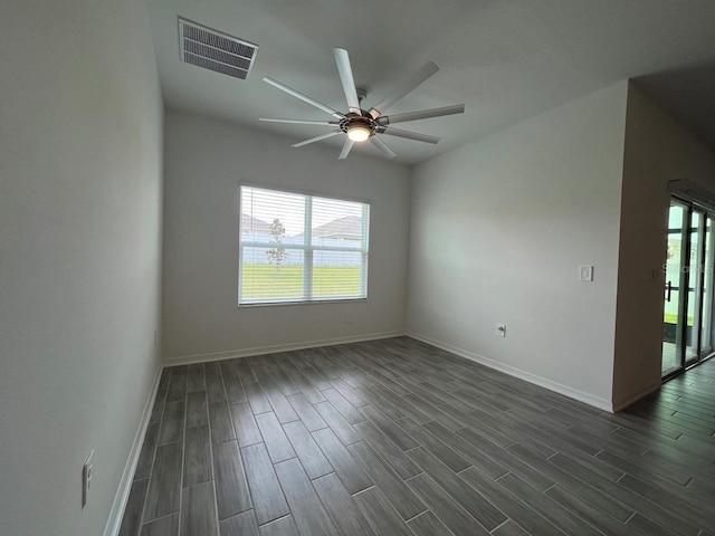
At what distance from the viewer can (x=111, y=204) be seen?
4.14 feet

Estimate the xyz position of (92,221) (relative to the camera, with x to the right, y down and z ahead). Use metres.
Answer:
(-0.93, -0.16, 1.04)

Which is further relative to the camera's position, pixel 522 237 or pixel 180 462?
pixel 522 237

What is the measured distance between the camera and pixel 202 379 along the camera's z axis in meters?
2.93

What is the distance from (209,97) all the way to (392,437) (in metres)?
3.44

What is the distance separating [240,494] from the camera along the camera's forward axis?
154 centimetres

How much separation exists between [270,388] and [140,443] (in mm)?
1071

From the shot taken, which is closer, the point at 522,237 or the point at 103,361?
the point at 103,361

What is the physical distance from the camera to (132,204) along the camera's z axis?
168cm

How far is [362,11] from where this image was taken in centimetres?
187

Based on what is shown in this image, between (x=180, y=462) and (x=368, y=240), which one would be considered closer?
(x=180, y=462)

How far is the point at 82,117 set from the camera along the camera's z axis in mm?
918

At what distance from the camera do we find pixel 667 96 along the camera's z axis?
262 centimetres

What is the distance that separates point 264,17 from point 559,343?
362 cm

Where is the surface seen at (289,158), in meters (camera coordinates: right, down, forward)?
(-0.88, -1.43, 3.83)

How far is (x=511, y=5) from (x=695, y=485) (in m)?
3.01

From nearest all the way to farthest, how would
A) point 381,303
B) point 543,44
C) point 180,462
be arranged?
point 180,462 → point 543,44 → point 381,303

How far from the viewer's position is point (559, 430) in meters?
2.21

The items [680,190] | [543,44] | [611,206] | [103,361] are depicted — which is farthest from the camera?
[680,190]

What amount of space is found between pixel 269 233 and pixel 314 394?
2067mm

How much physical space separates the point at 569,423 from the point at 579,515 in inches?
39.6

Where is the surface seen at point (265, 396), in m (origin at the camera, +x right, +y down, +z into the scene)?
(-0.82, 1.14, 2.61)

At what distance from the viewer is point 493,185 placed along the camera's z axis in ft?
11.7
